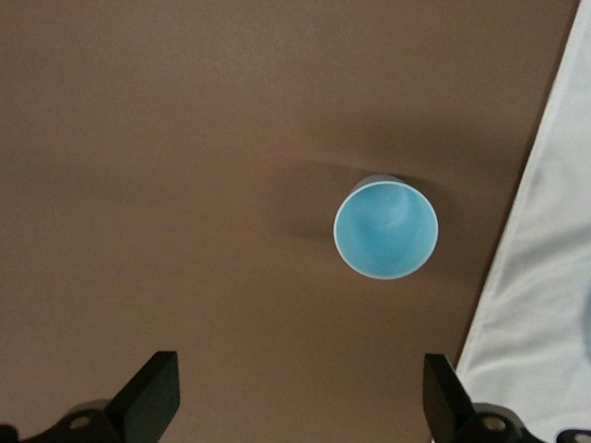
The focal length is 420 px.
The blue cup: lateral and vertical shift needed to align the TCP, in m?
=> right: 0.07m and up: 0.03m
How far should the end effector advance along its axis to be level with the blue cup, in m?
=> ~0.23m
